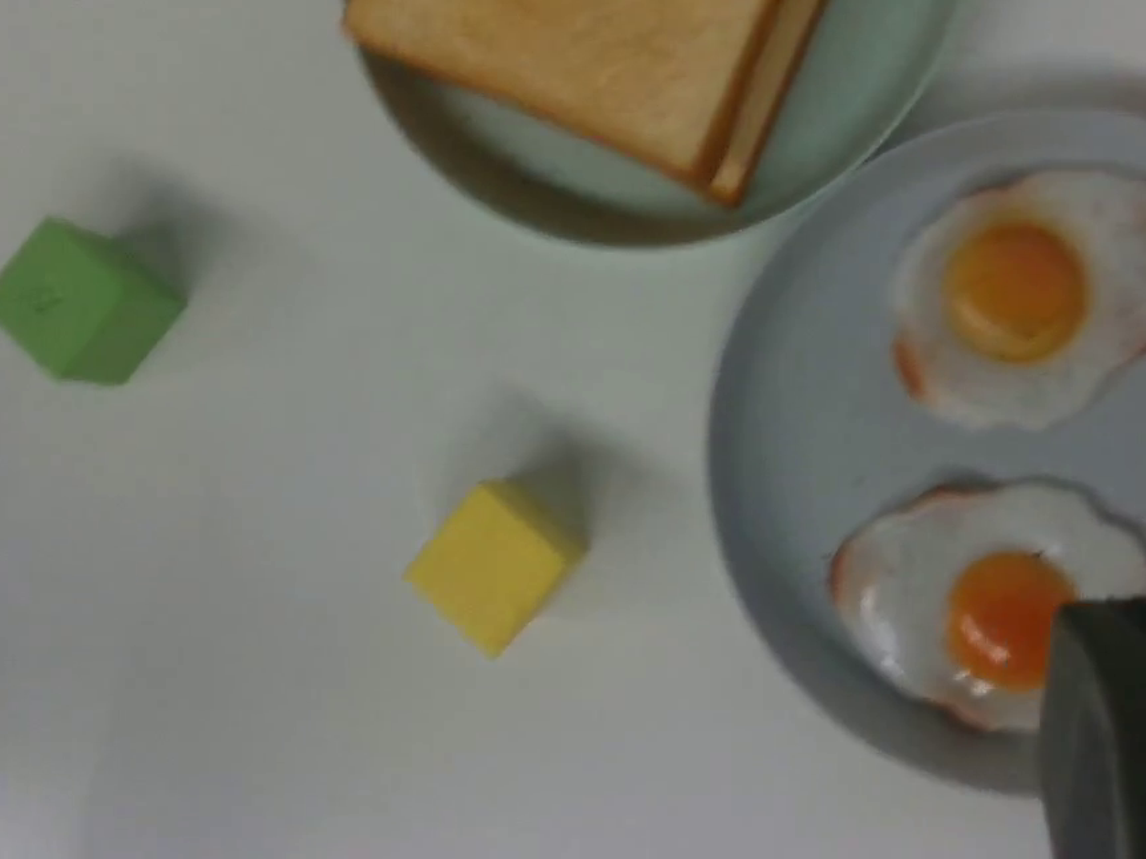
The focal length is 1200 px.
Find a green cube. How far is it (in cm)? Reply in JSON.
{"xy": [77, 302], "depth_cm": 35.4}
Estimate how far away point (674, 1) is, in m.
0.323
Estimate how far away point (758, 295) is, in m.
0.349
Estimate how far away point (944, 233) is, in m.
0.353
